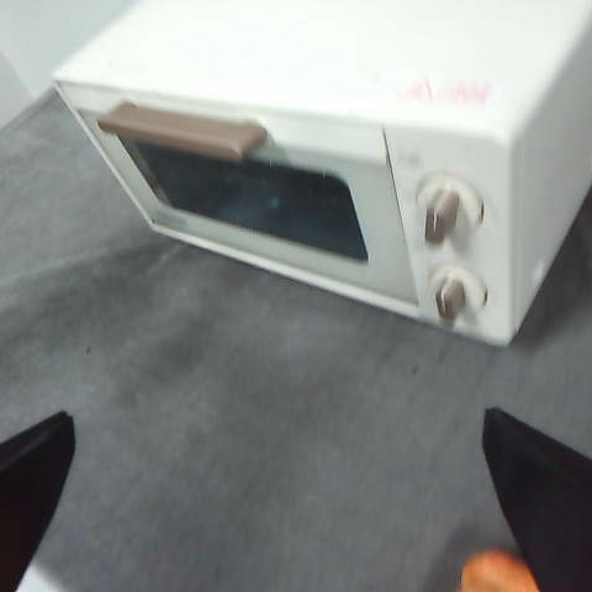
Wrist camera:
(1) Which way should the end effector shift to line up with the golden-orange bread, left or right?
[A] right
[B] left
Solution: A
(2) Tell me whether the jaws would still fall short of the golden-orange bread once pushed 5.6 cm along their axis.
[A] Yes
[B] No
Solution: A
(3) Along the tool's up/down axis, how far is the golden-orange bread from the gripper's pointing line?
[A] up: 17 cm
[B] down: 17 cm
Solution: B
